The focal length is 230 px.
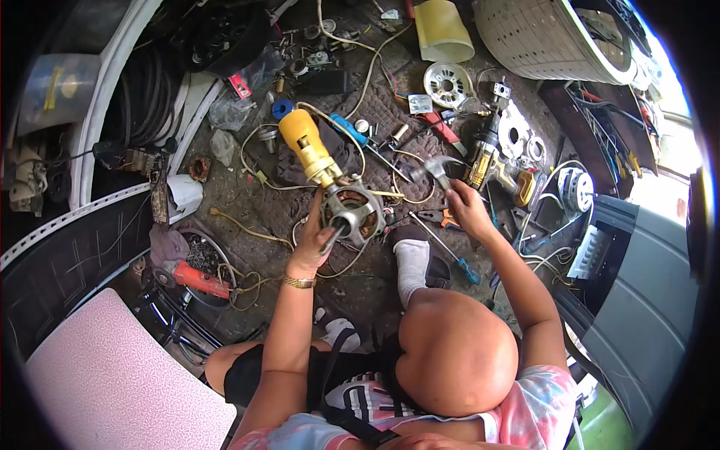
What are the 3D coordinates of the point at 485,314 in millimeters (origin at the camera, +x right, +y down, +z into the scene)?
(134, 89, 192)

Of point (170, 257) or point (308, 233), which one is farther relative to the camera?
point (170, 257)

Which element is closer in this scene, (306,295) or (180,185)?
(306,295)

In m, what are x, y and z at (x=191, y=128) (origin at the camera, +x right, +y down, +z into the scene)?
(-0.455, -0.275, 0.502)

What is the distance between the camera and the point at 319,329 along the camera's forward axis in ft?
2.123

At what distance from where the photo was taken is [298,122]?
1.055ft

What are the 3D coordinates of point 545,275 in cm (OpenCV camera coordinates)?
(66.1, 17.0, 56.9)

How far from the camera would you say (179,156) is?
1.748 ft

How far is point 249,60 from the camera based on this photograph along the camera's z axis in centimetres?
40.8

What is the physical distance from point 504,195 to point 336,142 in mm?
443

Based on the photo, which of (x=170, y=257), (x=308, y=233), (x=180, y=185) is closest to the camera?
(x=308, y=233)

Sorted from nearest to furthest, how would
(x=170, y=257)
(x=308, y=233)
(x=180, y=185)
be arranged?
(x=308, y=233), (x=180, y=185), (x=170, y=257)

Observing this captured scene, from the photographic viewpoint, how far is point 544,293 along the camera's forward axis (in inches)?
10.41

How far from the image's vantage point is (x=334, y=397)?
245 millimetres

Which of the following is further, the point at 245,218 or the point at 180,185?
the point at 245,218

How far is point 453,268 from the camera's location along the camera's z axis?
0.608 m

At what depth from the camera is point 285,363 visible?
0.326 metres

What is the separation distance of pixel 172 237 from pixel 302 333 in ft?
1.896

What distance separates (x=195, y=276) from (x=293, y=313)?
0.461 m

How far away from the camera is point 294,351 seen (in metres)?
0.332

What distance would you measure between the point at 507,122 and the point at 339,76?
1.349 ft

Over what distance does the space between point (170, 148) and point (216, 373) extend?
1.999 ft

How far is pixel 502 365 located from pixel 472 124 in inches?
21.27
